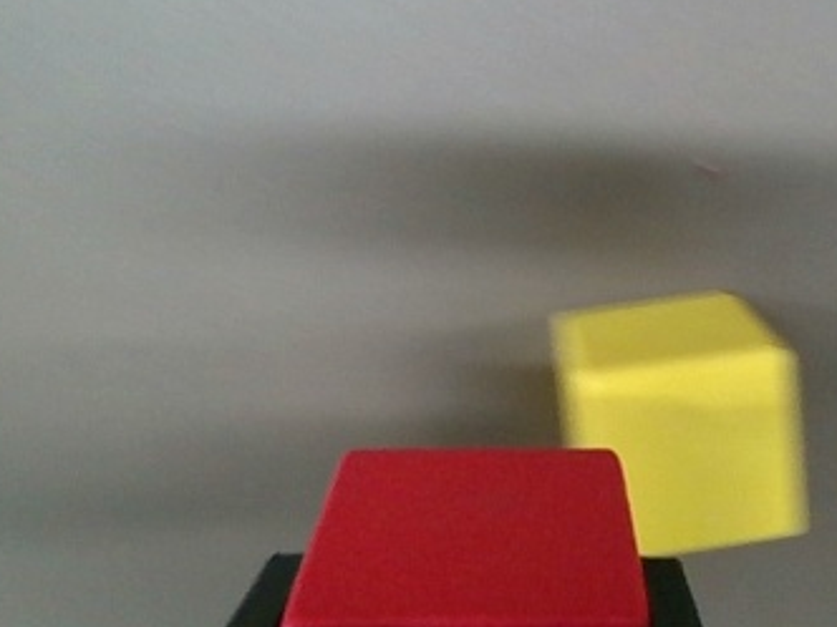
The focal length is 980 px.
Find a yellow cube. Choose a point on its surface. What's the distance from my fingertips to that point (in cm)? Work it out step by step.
Where the fingertips would meet: pixel (473, 609), depth ≈ 16.4 cm
Yellow cube: pixel (684, 419), depth ≈ 22.6 cm
Forward = object depth − fingertip depth = 22.6 − 16.4 = 6.2 cm
Right of the fingertips ≈ 4.5 cm
Down from the fingertips ≈ -2.1 cm
Distance = √(forward² + right² + down²) = √(6.2² + 4.5² + (-2.1)²) = 7.9 cm
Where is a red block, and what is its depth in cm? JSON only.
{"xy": [457, 593], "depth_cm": 13.5}
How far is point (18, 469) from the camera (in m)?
0.271
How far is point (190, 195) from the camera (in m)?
0.256
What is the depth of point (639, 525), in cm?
22.9
